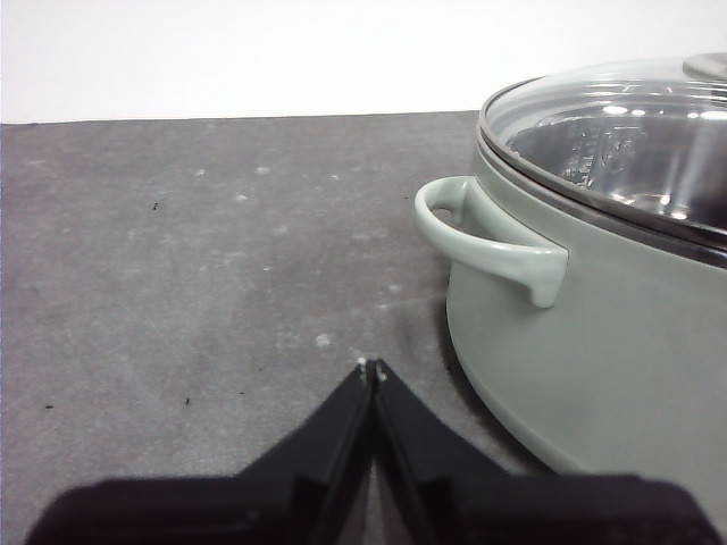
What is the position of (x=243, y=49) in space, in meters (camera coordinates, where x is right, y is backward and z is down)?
(-0.170, -0.686, -0.297)

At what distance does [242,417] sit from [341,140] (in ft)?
1.473

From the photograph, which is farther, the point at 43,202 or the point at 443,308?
the point at 43,202

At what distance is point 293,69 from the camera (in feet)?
2.321

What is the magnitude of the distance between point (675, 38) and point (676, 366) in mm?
769

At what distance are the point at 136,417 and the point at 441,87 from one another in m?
0.626

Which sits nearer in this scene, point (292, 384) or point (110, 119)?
point (292, 384)

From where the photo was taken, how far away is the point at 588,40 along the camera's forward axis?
2.416 feet

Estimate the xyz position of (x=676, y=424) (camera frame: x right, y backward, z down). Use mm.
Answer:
(103, -176, 51)

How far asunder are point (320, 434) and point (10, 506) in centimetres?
22.1

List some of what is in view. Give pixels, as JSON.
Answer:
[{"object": "side handle", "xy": [489, 241]}]

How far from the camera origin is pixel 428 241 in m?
0.198

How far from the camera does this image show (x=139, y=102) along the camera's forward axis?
70.5 cm

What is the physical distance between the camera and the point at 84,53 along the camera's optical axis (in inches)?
26.17

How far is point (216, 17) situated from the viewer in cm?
66.1

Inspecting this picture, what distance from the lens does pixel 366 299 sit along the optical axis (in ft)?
1.203

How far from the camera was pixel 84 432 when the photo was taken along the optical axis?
266mm
